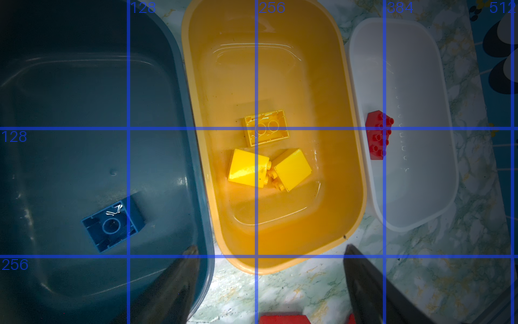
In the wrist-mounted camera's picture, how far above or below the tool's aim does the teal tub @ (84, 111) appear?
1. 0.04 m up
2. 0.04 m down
1
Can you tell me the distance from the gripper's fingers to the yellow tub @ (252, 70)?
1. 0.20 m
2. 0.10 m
1
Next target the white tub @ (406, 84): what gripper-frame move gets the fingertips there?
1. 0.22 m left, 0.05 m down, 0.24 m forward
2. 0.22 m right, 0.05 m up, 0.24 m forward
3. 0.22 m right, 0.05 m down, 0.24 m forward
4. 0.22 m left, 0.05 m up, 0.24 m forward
2
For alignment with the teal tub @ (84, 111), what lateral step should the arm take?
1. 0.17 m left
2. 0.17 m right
1
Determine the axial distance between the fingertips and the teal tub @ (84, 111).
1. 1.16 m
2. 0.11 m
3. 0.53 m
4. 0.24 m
2
